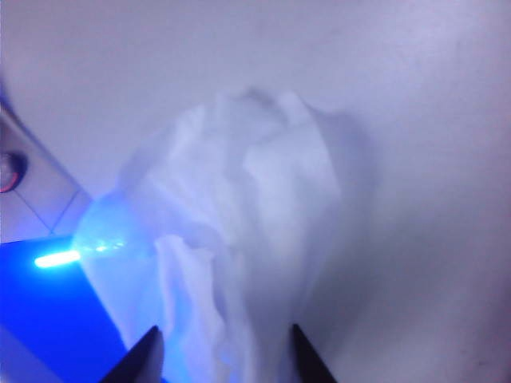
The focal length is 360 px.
So if I just push forward from here, do I pass within 5 centimeters of the wipe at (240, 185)? Answer yes or no.
Yes.
how much further does the gripper need to advance to be level with the wipe
(in cm)
~3.9 centimeters.
